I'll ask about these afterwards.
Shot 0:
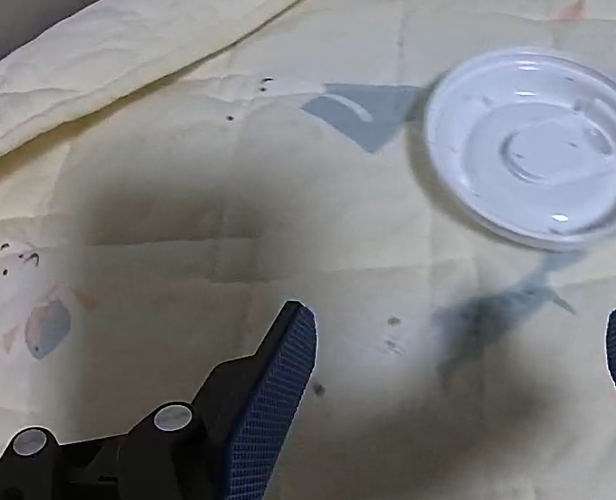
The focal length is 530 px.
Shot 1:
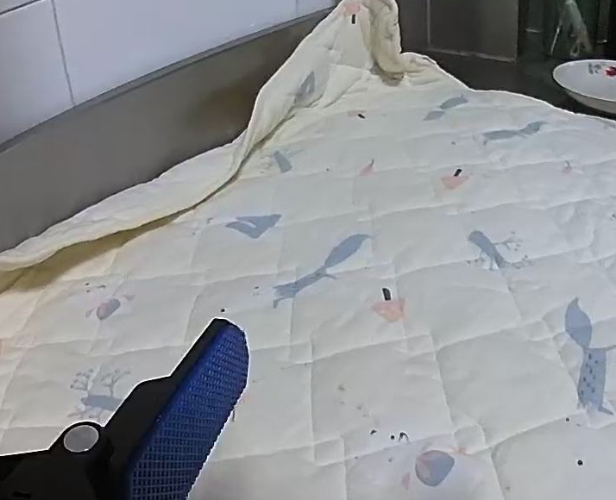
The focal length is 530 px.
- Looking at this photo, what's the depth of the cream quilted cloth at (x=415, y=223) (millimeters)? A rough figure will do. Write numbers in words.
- Four hundred forty millimetres
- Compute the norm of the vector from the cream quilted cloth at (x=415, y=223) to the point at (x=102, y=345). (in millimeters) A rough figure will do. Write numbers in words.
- Two hundred seventy-two millimetres
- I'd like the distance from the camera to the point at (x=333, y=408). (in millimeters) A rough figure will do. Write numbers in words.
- Three hundred three millimetres
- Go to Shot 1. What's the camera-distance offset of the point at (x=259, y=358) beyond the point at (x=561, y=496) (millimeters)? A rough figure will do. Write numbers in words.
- One hundred seventeen millimetres
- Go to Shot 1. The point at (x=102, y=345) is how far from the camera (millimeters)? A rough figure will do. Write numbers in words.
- Three hundred sixty-nine millimetres
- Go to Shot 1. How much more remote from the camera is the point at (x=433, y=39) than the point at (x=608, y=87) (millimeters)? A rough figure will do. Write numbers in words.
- Two hundred twenty-five millimetres
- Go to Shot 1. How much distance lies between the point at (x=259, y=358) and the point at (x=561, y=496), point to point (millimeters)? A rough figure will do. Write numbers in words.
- Two hundred millimetres
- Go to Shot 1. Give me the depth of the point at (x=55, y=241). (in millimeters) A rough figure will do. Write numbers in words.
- Four hundred twelve millimetres
